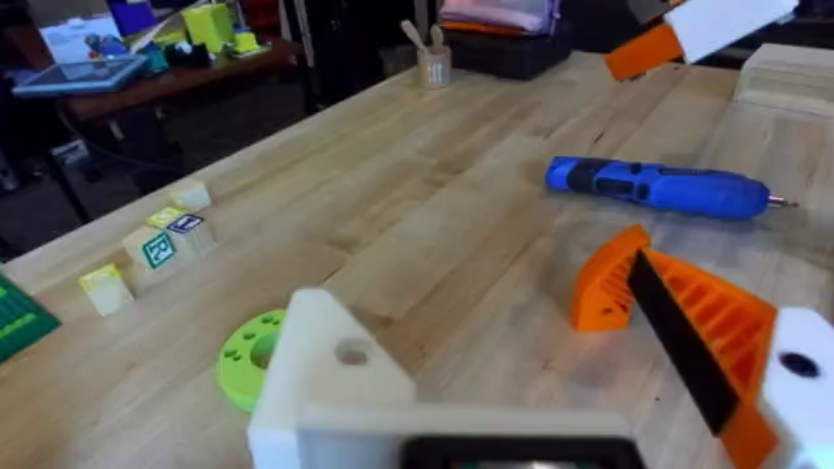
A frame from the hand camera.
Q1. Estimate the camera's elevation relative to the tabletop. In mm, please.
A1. 300 millimetres

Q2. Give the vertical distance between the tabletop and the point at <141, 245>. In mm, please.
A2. 29 millimetres

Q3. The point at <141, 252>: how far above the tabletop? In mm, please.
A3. 23 millimetres

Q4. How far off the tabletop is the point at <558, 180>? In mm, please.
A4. 21 millimetres

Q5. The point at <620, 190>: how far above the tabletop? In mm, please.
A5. 22 millimetres

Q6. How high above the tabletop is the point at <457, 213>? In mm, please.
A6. 0 millimetres

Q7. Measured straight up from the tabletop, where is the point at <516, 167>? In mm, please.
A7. 0 millimetres

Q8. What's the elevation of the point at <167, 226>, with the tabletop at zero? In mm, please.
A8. 31 millimetres

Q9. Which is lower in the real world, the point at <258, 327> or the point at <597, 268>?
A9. the point at <258, 327>

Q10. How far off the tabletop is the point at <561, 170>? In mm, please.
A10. 31 millimetres

